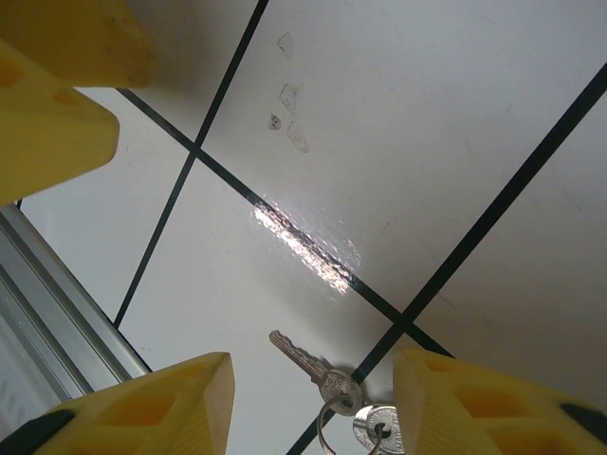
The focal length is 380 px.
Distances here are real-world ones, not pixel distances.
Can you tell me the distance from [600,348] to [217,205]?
12.5 centimetres

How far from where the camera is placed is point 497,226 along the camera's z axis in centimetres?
9.9

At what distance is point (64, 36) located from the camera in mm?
123

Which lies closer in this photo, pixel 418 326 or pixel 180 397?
pixel 180 397

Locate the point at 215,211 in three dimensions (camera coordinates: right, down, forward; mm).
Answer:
(-34, -8, 145)

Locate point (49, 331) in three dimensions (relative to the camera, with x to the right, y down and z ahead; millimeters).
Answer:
(-142, 56, 208)

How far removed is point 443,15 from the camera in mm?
101

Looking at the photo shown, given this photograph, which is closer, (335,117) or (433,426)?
(433,426)

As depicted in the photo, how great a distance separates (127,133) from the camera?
16.5 cm

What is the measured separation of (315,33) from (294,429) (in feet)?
0.451

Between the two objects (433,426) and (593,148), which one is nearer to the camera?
(433,426)

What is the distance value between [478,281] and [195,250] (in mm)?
104

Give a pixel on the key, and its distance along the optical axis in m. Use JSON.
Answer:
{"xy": [305, 360], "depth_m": 0.131}

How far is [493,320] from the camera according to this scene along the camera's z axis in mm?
102

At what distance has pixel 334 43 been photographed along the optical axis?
0.116 m

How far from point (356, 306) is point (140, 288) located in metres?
0.103

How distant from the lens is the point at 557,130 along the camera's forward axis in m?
0.091

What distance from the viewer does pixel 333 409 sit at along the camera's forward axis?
0.418 ft
